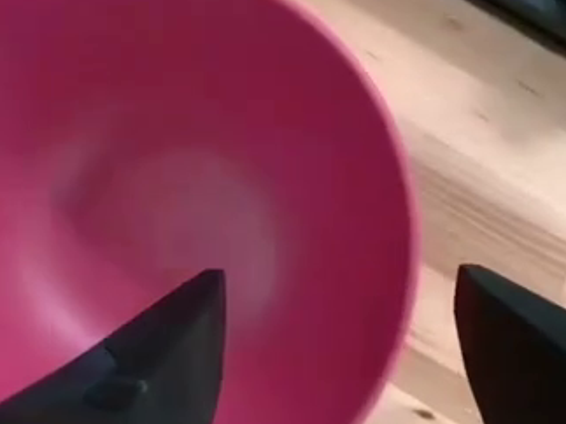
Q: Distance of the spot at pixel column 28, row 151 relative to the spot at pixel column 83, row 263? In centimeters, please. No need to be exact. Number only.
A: 5
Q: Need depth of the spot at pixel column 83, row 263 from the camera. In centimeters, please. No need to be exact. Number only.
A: 21
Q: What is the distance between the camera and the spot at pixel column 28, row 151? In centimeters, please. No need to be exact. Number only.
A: 19
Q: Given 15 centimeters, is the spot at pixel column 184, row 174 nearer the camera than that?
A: No
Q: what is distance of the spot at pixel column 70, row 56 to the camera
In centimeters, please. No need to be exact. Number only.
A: 17
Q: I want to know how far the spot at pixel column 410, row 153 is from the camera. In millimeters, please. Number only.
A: 222
